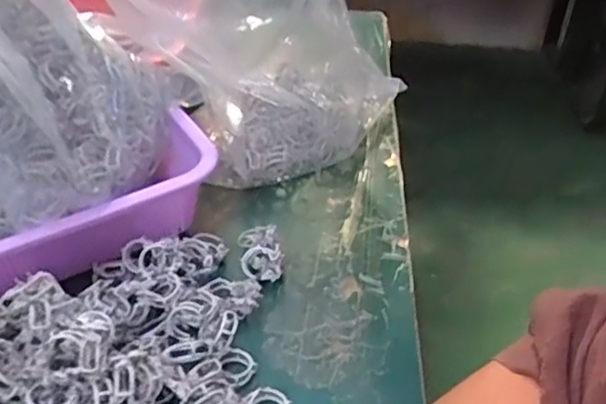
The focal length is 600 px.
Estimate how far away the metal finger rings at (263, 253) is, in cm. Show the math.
Endpoints: (260, 225), (260, 281)
Physical size: about 4.2 cm
Size in pixels = 281 - 225 = 56 px
Distance from the camera = focal length * physical size / size in pixels = 600 * 4.2 / 56 = 45.0 cm
